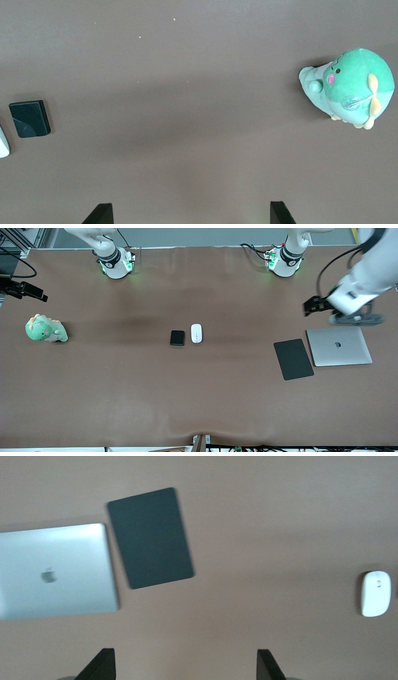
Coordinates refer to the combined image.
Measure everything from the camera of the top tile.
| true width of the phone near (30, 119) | 78 millimetres |
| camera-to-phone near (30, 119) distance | 604 millimetres |
